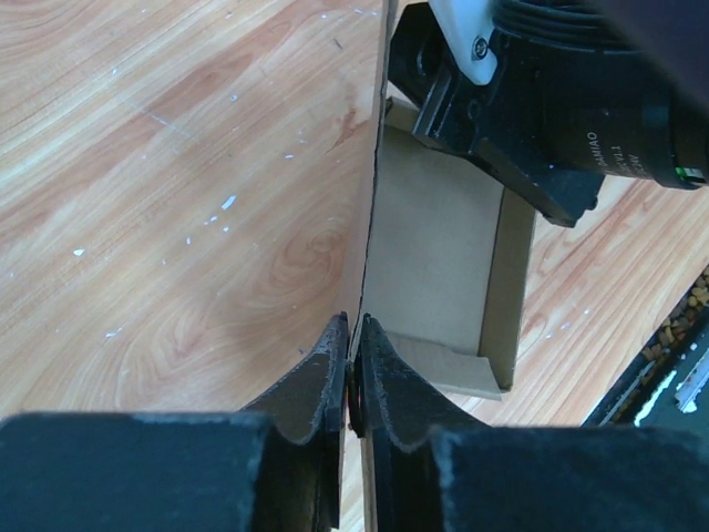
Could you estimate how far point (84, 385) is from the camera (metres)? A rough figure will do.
0.21
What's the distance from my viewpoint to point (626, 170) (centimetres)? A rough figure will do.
13
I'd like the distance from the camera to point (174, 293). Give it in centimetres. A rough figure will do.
22
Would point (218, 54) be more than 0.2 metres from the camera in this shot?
Yes.
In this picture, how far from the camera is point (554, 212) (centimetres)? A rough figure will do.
17
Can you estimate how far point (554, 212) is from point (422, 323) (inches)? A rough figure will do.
4
